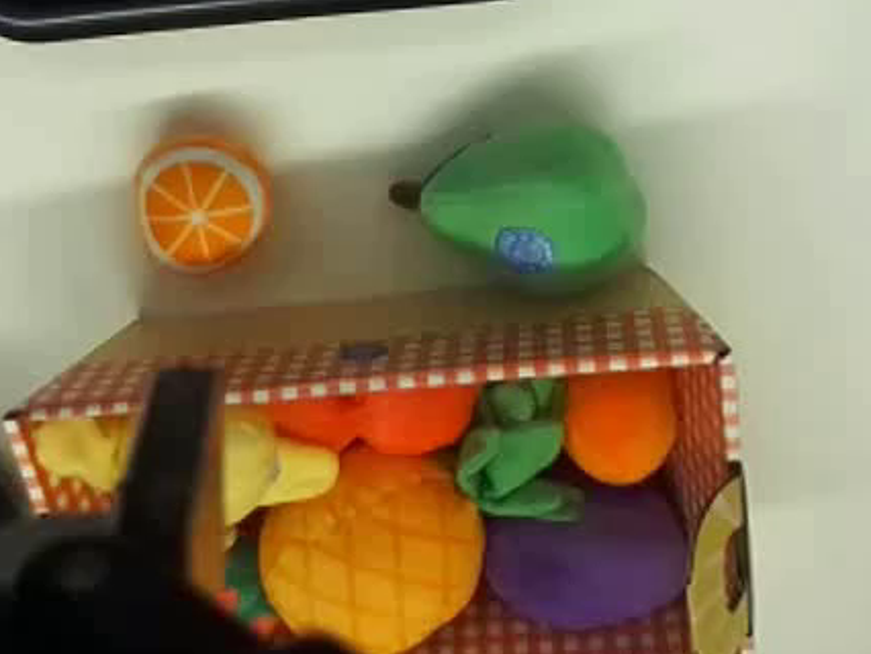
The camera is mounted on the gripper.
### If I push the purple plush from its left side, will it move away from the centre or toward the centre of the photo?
away from the centre

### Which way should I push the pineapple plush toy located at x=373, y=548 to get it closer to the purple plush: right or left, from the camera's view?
right

